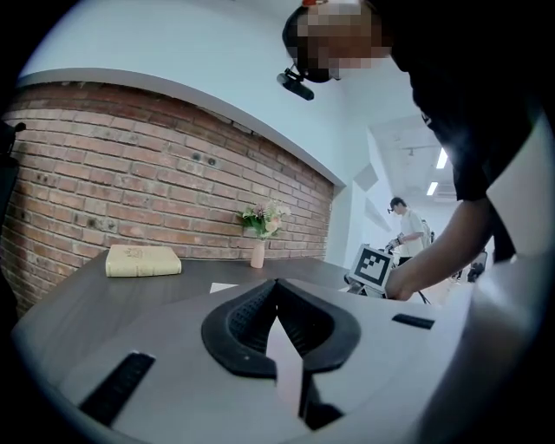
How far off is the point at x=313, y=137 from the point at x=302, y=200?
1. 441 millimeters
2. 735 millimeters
1. 441 millimeters

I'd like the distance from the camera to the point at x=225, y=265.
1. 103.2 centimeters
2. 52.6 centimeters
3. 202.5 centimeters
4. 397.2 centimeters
2. 52.6 centimeters

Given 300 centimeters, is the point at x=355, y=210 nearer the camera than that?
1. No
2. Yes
2. Yes

